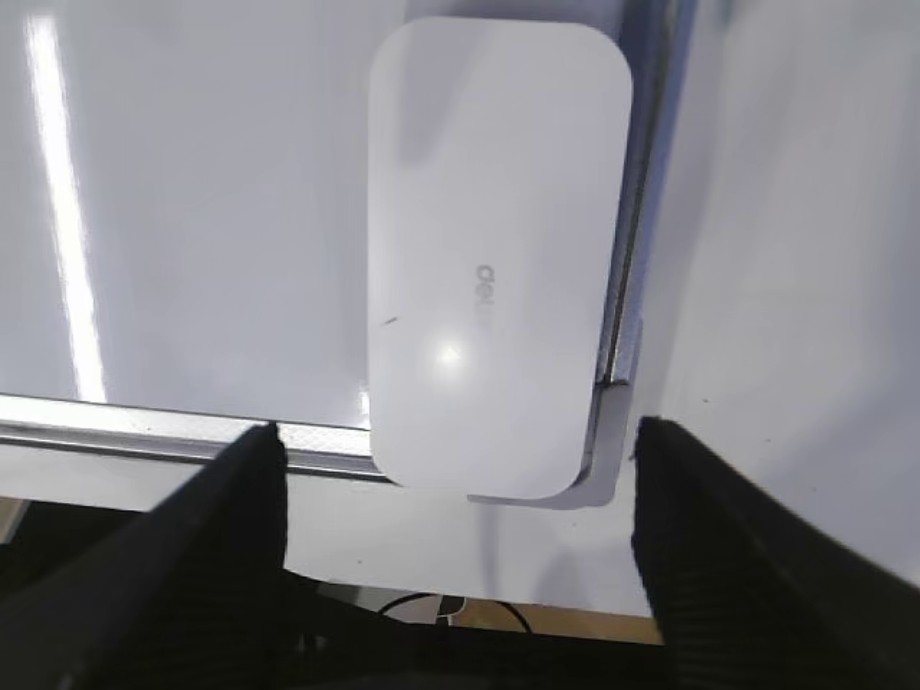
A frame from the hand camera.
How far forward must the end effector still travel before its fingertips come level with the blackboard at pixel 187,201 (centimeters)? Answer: 11.5 centimeters
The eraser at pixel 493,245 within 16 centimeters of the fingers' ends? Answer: yes
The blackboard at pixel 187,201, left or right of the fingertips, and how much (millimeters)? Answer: 80 millimeters to the left
